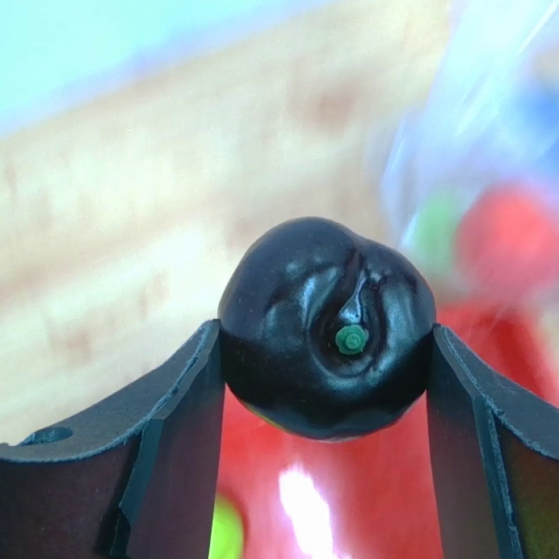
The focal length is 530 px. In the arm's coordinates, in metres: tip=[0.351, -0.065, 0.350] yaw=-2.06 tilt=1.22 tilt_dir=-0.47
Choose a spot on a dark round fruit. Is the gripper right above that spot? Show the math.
Dark round fruit: at (327, 327)
Where the gripper would land: (331, 339)
Gap right in the picture: about 0.000 m
Gap up in the picture: about 0.001 m
Picture right, in the arm's axes = (cos(yaw), sin(yaw)) = (cos(-2.06), sin(-2.06)) = (-0.470, -0.883)
Picture up, in the arm's axes = (-sin(yaw), cos(yaw)) = (0.883, -0.470)
Move = gap right * picture right + gap up * picture up = 0.000 * (-0.470, -0.883) + 0.001 * (0.883, -0.470) = (0.001, 0.000) m
New position = tip + move = (0.351, -0.065) + (0.001, 0.000) = (0.352, -0.065) m
Length of the move = sqrt(0.001^2 + 0.000^2) = 0.001 m
Lined up (within 0.02 m)? 0.001 < 0.02, so yes
